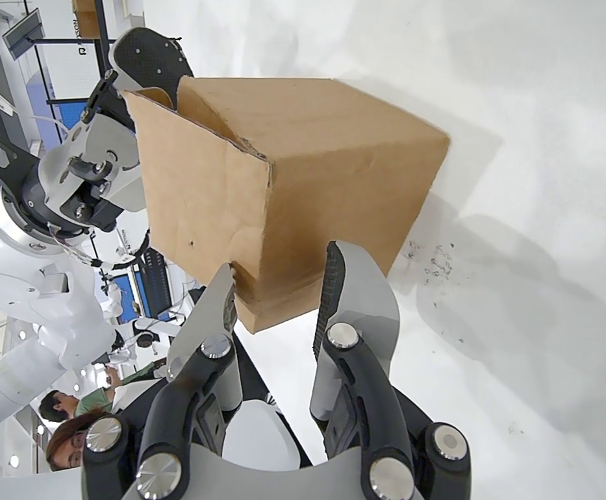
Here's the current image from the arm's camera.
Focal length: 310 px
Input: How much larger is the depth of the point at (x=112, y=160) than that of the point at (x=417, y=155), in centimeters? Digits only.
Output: 9.5
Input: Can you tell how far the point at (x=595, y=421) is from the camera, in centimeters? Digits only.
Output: 9.4
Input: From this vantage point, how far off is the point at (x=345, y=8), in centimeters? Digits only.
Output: 14.7
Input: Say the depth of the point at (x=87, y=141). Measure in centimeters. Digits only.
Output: 19.4
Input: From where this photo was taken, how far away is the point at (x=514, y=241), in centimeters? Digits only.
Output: 10.7
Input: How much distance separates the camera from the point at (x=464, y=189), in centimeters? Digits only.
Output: 11.8
